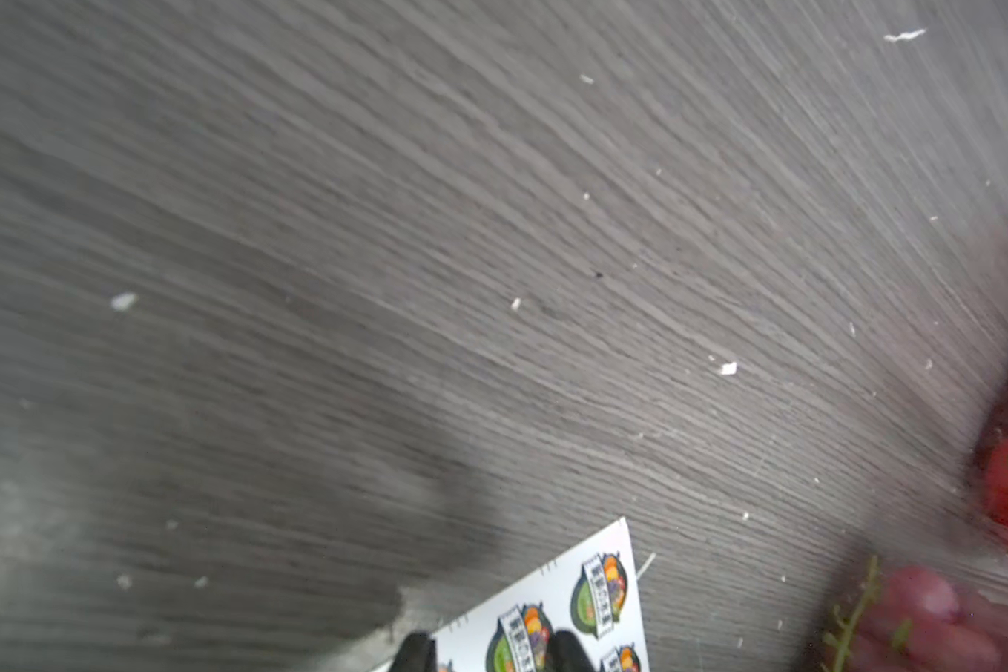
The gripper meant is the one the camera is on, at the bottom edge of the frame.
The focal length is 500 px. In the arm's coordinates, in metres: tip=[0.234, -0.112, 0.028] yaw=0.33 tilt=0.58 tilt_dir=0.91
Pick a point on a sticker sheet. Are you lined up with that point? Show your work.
Sticker sheet: at (580, 593)
Where the gripper would land: (454, 623)
Gap right in the picture ~ 0.034 m
Gap up in the picture ~ -0.003 m
Picture right, in the arm's axes = (cos(yaw), sin(yaw)) = (cos(0.33), sin(0.33)) = (0.946, 0.324)
Picture up, in the arm's axes = (-sin(yaw), cos(yaw)) = (-0.324, 0.946)
Move = gap right * picture right + gap up * picture up = 0.034 * (0.946, 0.324) + (-0.003) * (-0.324, 0.946) = (0.033, 0.008) m
Target = tip + move = (0.234, -0.112) + (0.033, 0.008) = (0.267, -0.104) m
Length of the move = sqrt(0.033**2 + 0.008**2) = 0.034 m
Lined up (within 0.02 m)? 0.034 >= 0.02, so no
